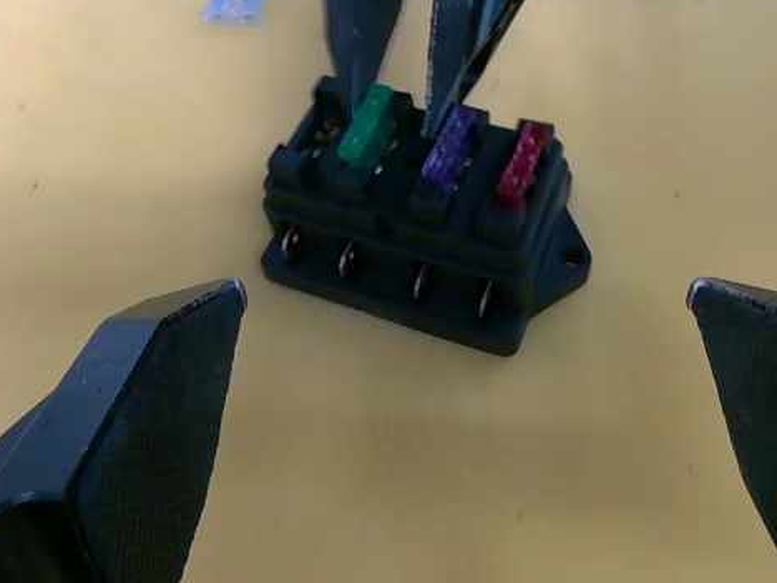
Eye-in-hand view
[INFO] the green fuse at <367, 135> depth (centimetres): 13.9
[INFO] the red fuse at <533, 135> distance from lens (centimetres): 13.6
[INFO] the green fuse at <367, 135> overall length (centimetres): 1.9
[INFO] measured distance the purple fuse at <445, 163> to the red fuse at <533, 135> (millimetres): 19
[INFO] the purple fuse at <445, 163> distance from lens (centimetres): 13.6
